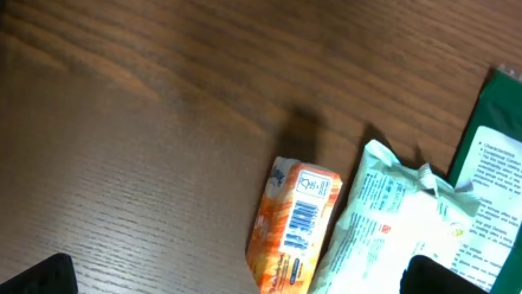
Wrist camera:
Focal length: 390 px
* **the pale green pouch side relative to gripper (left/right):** Right.
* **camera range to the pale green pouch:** 234 mm.
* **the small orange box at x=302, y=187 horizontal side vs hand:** Right.
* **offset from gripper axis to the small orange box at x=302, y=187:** 35 mm right, then 39 mm down.
